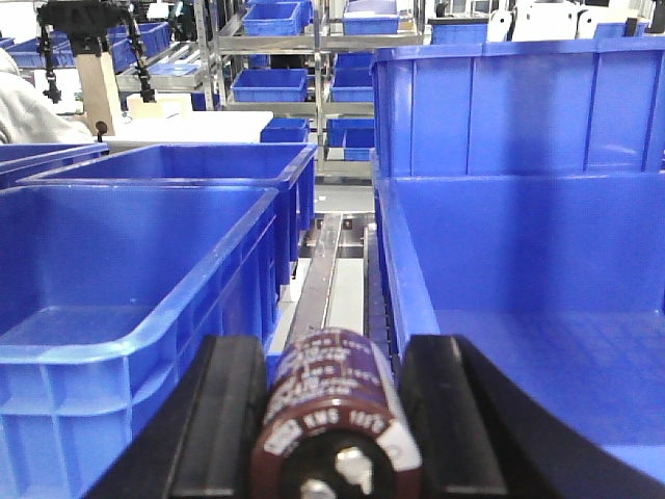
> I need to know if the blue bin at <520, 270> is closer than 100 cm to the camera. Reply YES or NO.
YES
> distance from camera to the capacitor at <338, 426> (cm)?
8.8 cm
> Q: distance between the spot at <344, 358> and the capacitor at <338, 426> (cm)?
2.1 cm
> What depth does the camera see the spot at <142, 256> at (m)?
0.630 m
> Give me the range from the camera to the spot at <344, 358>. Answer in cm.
10.8 cm
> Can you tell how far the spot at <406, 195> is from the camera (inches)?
22.6 in
